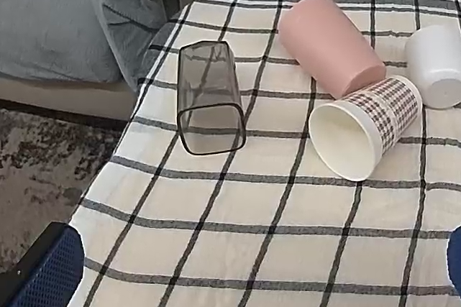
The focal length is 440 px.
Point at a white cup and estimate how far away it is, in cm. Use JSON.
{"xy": [440, 67], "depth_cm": 40.4}
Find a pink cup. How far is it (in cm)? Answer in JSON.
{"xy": [330, 44], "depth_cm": 42.9}
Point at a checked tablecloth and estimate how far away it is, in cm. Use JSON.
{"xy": [343, 296], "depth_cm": 31.3}
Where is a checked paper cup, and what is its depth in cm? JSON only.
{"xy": [364, 126], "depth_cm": 34.6}
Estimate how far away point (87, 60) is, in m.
0.74
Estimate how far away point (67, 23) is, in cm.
72.8
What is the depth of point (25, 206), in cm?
92.4
